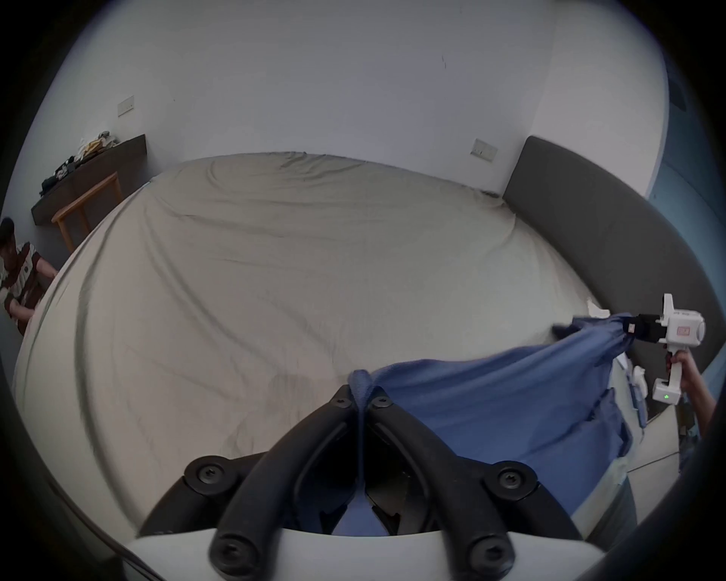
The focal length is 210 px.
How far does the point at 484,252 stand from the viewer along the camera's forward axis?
52.9cm

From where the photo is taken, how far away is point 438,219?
60.4 cm

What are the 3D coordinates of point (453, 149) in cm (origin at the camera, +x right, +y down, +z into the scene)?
(50.0, -78.7, 95.6)

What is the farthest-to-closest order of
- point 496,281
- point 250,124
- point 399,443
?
point 250,124 > point 496,281 > point 399,443

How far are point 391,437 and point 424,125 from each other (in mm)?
1242

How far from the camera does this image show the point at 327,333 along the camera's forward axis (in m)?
0.275

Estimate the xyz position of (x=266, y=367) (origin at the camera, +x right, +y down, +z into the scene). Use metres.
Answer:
(-0.112, 0.089, 0.225)

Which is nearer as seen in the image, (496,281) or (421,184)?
(496,281)

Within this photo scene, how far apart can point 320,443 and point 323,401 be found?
169 mm

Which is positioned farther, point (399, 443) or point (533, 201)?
point (533, 201)

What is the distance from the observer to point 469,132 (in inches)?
34.57

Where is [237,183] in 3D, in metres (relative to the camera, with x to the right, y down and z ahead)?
(-0.417, -0.359, 0.575)

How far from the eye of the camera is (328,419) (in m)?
0.074

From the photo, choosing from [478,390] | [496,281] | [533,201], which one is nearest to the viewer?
[478,390]

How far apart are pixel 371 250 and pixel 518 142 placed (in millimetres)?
1335

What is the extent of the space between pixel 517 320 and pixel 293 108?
47.04 inches

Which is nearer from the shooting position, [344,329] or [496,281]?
[344,329]

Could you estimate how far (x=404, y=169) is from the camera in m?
1.018

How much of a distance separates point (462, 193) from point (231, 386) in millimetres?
1145

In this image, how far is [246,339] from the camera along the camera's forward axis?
0.792 ft

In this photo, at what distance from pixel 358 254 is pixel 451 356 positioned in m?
0.245

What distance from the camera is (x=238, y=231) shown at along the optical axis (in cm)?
39.3

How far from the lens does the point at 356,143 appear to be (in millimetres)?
922
